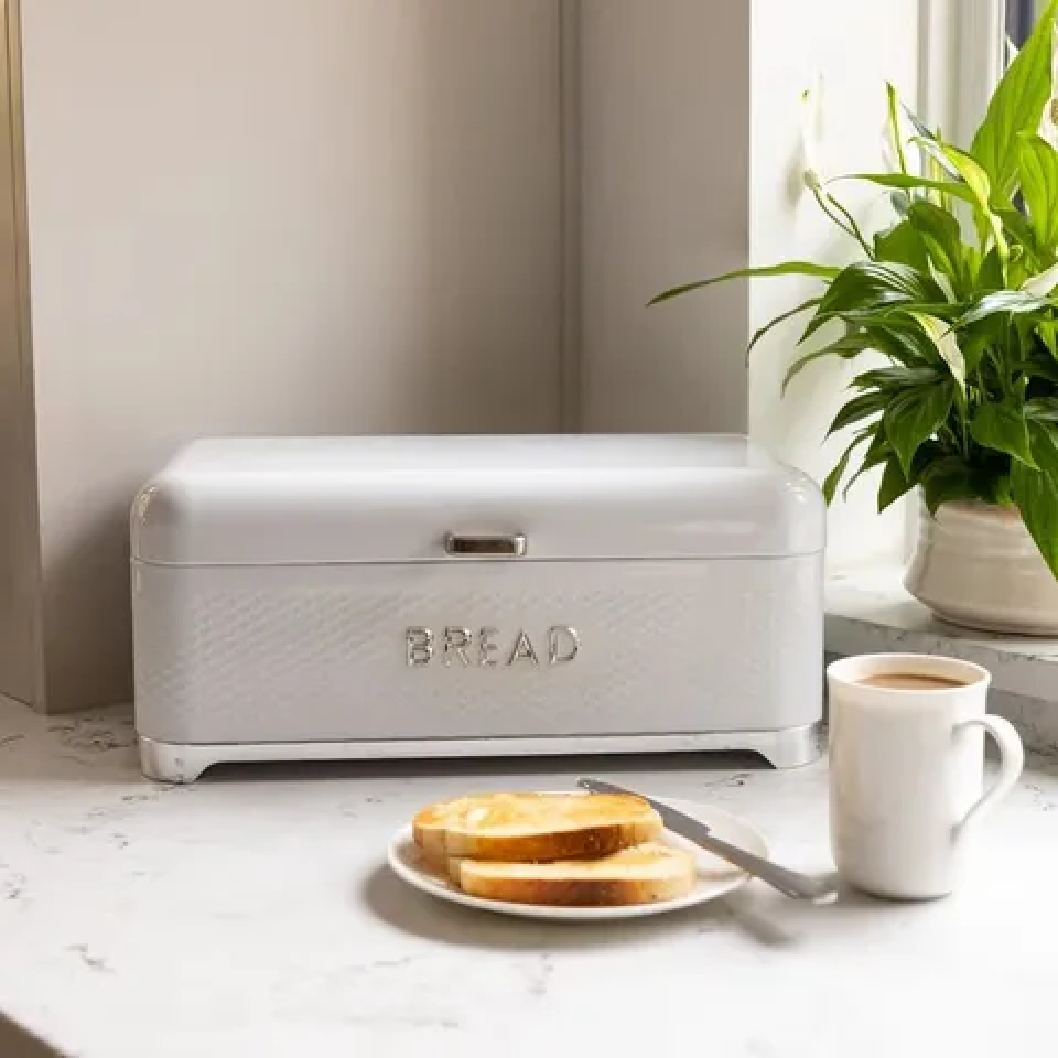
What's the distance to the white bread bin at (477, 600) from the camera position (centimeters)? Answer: 166.7 centimeters
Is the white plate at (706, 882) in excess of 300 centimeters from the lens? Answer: no
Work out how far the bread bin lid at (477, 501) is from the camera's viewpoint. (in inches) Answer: 65.3 inches
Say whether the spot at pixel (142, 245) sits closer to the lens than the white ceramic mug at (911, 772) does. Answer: no
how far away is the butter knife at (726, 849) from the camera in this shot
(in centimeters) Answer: 146.4 centimeters
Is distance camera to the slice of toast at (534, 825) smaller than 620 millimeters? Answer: no
